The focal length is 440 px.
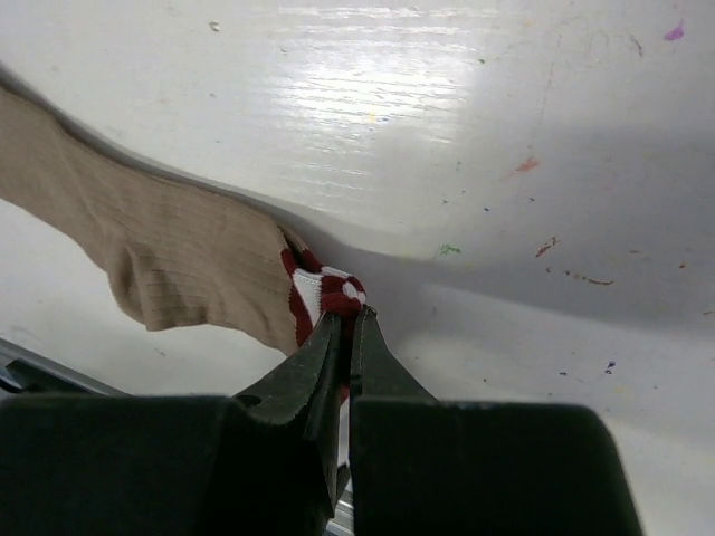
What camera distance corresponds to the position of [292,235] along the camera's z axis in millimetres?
170

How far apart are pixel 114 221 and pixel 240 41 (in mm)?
122

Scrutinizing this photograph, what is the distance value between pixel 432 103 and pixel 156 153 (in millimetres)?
119

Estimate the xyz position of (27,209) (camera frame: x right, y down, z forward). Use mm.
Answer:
(-187, -31, 240)

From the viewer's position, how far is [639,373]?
14.6cm

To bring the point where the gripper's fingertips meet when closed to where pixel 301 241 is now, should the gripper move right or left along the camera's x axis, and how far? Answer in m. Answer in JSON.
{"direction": "left", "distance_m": 0.020}

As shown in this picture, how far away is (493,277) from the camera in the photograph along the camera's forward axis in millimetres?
147

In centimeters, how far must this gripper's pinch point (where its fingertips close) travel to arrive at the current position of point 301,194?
4.9

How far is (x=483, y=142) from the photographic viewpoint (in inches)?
4.82

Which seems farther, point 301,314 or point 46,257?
point 46,257

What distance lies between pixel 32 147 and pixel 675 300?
26.7cm

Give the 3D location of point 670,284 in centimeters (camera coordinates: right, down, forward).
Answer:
(8.7, 0.5, 12.4)

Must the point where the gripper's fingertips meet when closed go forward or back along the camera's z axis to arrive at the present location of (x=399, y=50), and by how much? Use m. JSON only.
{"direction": "back", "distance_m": 0.032}

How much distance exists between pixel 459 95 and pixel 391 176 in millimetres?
34

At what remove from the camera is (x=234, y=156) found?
163 mm

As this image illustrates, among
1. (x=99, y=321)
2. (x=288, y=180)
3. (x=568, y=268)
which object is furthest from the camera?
(x=99, y=321)

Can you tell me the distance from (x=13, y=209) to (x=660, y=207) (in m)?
0.321

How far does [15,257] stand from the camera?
0.980ft

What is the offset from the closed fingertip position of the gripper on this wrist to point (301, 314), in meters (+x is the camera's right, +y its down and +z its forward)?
(-0.023, 0.002, 0.038)

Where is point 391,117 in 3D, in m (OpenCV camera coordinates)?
(0.007, -0.044, 0.129)

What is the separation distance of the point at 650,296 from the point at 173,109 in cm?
17.2

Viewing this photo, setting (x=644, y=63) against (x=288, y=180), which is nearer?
(x=644, y=63)

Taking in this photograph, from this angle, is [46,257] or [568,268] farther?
[46,257]

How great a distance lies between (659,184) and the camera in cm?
11.0

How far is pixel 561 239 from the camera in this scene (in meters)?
0.130

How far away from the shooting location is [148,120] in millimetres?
170

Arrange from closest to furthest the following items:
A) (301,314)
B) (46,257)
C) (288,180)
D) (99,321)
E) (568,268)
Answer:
(568,268) < (288,180) < (301,314) < (46,257) < (99,321)
